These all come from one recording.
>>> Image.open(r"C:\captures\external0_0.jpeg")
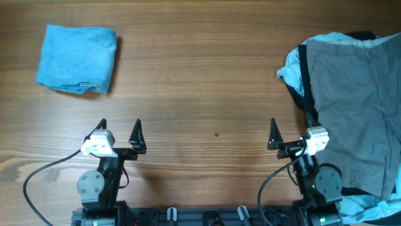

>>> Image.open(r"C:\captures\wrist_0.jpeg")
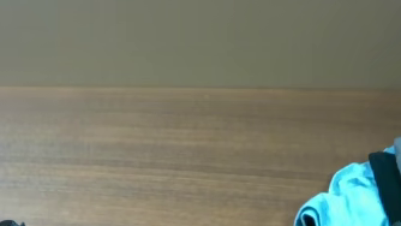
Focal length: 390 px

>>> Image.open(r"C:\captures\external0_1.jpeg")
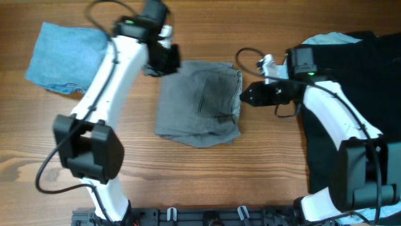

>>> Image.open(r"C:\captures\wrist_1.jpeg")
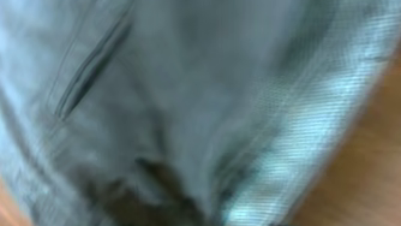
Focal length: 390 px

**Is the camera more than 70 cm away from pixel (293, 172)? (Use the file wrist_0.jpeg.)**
no

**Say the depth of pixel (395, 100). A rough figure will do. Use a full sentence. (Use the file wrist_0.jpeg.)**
Seen from the camera, pixel (395, 100) lies at a depth of 55 cm.

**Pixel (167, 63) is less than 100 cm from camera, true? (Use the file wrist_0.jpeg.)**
yes

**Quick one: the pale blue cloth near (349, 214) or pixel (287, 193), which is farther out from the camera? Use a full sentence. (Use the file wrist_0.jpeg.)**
From the camera's viewpoint, the farther of pixel (287, 193) and the pale blue cloth near (349, 214) is pixel (287, 193).

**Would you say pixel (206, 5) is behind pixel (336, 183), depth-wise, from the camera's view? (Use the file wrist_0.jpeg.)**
yes

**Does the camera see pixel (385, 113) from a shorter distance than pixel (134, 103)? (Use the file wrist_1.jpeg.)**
yes

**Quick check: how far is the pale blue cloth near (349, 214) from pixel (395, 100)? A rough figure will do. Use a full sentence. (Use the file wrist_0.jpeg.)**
Measured point to point, the pale blue cloth near (349, 214) and pixel (395, 100) are 29 cm apart.

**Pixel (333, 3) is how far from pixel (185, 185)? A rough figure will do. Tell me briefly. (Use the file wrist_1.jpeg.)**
The Euclidean distance from pixel (185, 185) to pixel (333, 3) measures 12 cm.

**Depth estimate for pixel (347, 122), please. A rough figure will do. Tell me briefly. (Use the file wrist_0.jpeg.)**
The camera is separated from pixel (347, 122) by 51 cm.

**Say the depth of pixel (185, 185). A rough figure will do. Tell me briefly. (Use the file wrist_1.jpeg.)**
The distance from the camera to pixel (185, 185) is 22 cm.

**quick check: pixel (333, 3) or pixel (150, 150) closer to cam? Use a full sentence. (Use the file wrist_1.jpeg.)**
In the depth comparison of pixel (333, 3) and pixel (150, 150), the closer one is pixel (333, 3).

